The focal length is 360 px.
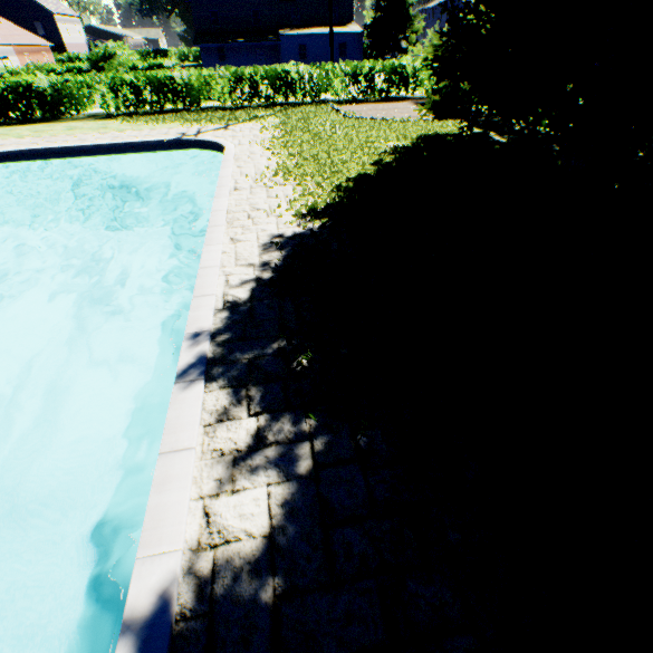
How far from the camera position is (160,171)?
1446cm

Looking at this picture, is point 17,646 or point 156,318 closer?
point 17,646

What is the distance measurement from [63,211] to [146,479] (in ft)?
46.2

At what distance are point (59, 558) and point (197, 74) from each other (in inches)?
886

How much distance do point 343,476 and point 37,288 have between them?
39.7 ft

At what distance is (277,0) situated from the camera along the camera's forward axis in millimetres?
44259

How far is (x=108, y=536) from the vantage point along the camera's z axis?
15.9 feet

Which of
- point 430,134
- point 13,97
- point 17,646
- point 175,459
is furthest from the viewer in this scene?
point 13,97

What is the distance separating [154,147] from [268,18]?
44922mm

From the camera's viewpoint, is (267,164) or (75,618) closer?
(75,618)

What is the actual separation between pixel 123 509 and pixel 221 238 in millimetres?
4556

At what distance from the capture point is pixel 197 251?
1261 centimetres

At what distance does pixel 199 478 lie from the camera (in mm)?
2993

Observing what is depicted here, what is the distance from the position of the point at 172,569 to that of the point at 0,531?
4.41 m

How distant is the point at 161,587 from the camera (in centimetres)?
236

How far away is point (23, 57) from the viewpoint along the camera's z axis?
44.6m

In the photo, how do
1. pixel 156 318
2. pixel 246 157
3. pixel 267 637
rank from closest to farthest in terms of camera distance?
pixel 267 637, pixel 156 318, pixel 246 157

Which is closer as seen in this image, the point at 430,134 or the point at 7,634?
the point at 7,634

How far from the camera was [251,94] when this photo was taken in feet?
64.7

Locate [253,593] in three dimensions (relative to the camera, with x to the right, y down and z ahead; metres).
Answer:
(-0.48, 1.75, 2.34)

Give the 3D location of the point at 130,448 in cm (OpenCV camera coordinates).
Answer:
(-325, 202, 599)

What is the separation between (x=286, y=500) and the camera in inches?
111

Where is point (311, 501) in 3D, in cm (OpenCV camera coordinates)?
(-11, 137, 279)
